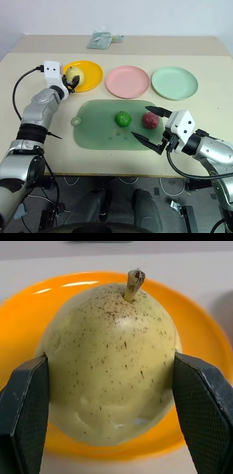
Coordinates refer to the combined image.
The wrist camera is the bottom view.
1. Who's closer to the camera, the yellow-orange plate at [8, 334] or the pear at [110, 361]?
The pear
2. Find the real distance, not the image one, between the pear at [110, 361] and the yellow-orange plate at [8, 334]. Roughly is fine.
Approx. 144 mm
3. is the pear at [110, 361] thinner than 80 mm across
Yes
